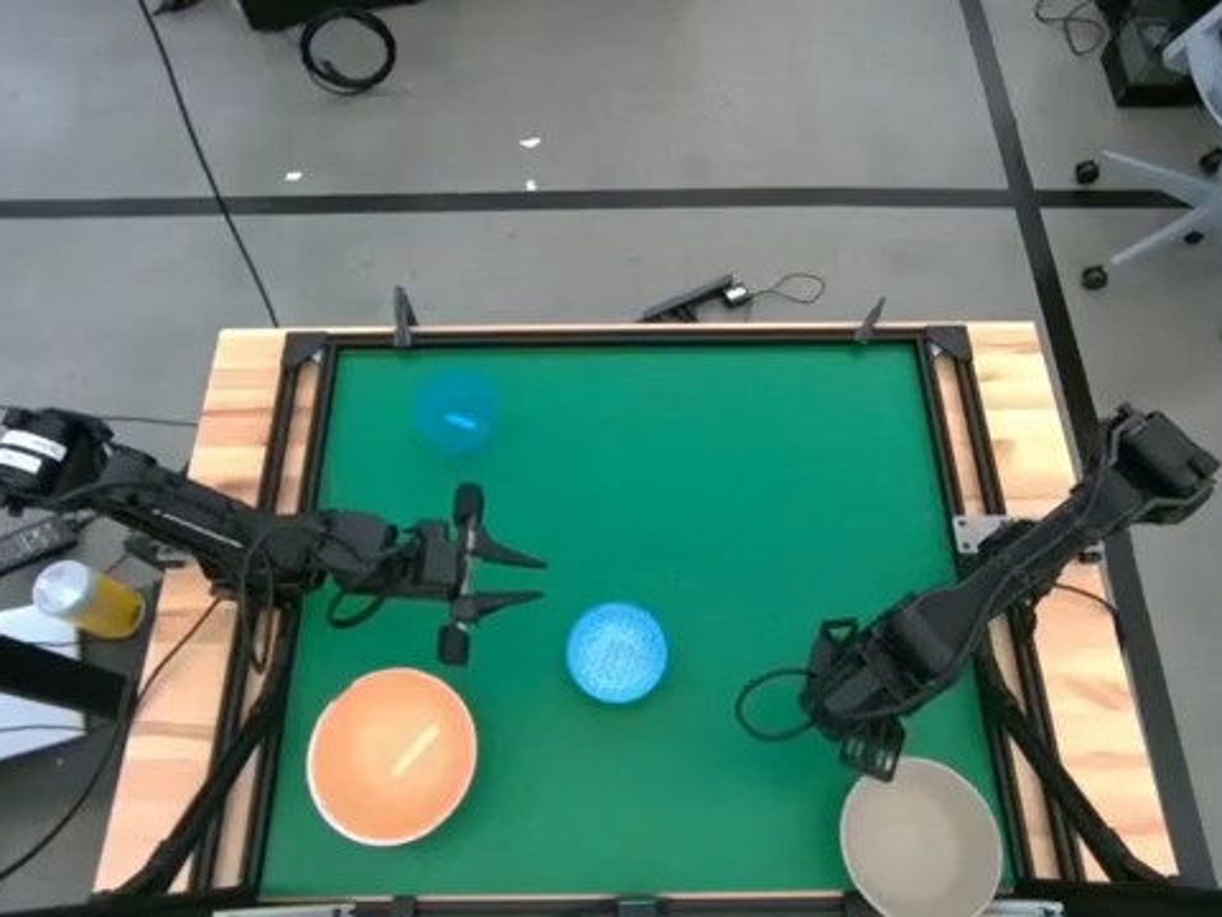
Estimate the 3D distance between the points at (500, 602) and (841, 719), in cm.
34.8
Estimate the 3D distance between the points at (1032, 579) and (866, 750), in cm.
25.2
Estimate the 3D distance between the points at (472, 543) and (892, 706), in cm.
45.5
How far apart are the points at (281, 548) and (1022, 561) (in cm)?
67.8
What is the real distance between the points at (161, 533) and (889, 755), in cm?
75.8
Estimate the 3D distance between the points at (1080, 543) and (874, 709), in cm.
22.5
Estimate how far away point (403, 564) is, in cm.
81.9
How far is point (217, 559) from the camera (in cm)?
87.5
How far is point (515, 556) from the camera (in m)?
0.847
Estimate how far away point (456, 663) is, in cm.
79.5
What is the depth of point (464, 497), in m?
0.841
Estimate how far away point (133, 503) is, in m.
0.715
